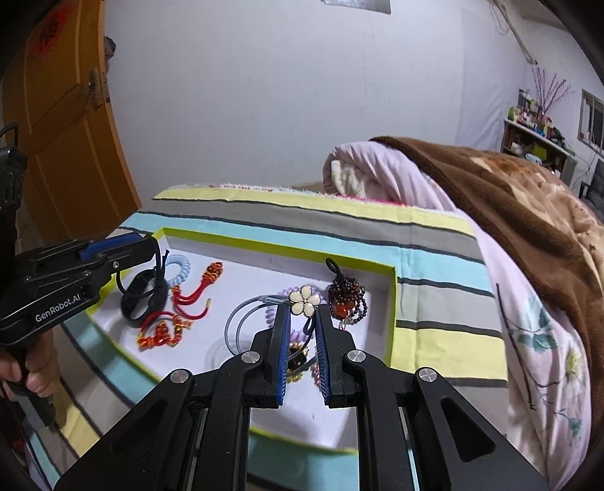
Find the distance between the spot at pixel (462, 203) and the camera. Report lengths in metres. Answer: That's 0.394 metres.
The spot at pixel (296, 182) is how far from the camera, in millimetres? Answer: The camera is 1323 millimetres from the spot at pixel (296, 182).
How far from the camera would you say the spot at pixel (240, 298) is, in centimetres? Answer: Depth: 21.2 centimetres.
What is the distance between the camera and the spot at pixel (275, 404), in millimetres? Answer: Around 64 millimetres.
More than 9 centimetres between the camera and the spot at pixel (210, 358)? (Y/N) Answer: Y
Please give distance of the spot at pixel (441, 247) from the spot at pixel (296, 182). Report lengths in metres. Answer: About 1.172 metres, straight-line.
